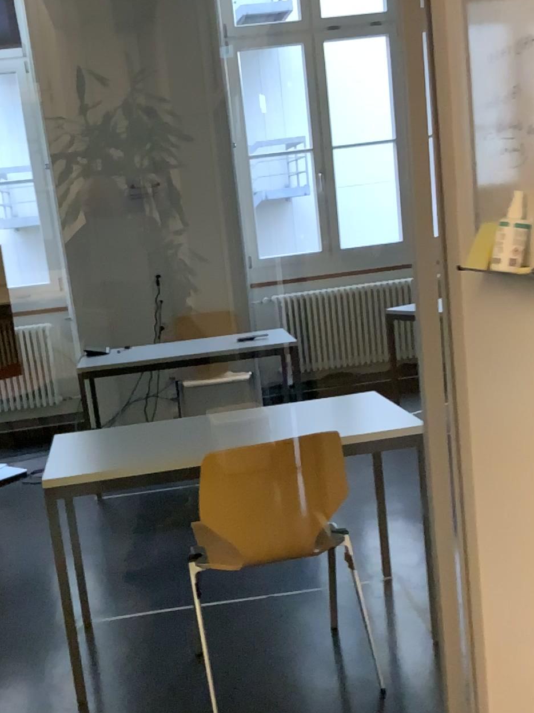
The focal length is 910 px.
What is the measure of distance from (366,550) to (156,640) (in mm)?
907

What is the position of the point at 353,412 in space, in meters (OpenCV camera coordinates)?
(0.27, 0.18, 2.92)

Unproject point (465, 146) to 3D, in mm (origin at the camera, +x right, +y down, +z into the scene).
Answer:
(359, -381, 1695)

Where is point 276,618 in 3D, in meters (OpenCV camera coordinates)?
(0.03, 0.94, 3.24)

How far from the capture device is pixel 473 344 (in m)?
1.79

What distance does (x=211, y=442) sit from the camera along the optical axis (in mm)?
2900

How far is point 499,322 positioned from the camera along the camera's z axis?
5.43 feet

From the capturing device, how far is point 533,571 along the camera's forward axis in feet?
5.28

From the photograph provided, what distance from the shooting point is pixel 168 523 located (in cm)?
448

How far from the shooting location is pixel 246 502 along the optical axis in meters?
2.55

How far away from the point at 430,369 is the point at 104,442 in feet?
4.49

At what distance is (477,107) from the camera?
1596mm

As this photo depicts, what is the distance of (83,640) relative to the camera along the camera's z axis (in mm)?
3168

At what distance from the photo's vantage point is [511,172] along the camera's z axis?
1.45 metres
